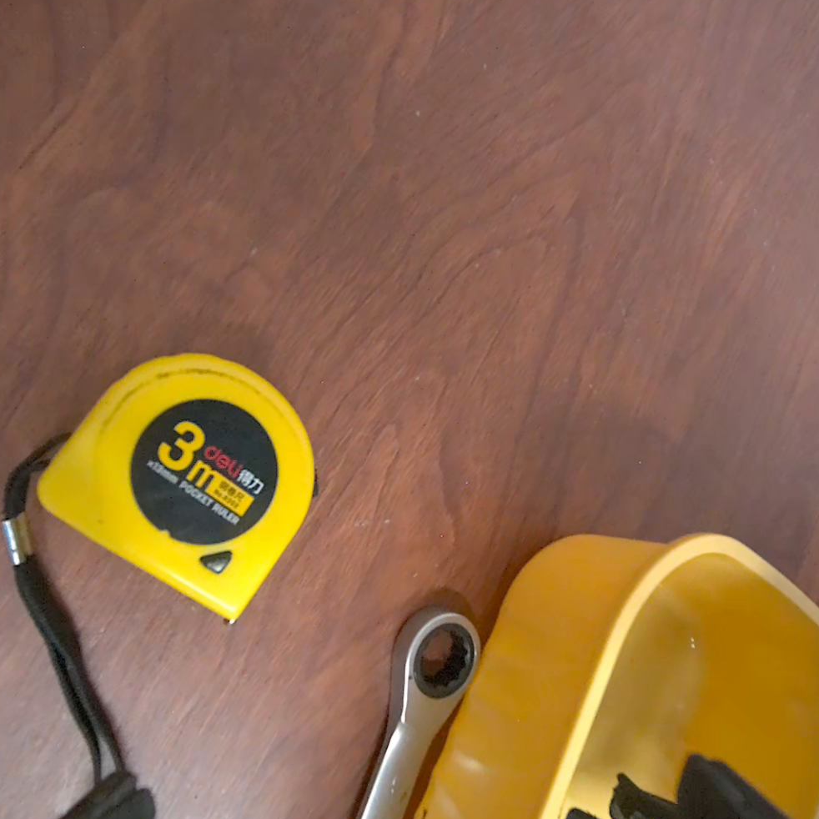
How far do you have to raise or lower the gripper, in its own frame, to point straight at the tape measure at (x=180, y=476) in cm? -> Up by 2.2 centimeters
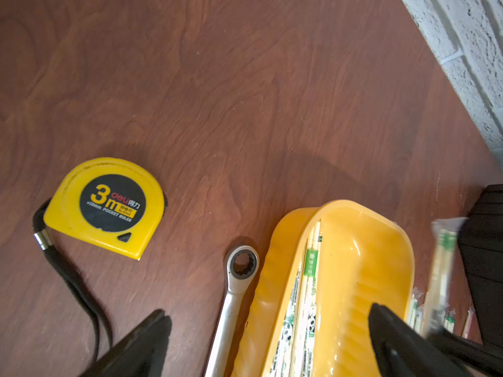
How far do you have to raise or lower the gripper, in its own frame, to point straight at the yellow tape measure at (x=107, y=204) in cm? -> Up by 2.1 centimeters
